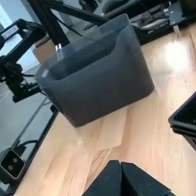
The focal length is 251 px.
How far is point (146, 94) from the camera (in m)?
0.459
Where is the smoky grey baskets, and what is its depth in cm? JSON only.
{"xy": [96, 74], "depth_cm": 42.8}
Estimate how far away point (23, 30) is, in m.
0.881
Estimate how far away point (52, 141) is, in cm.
50.5
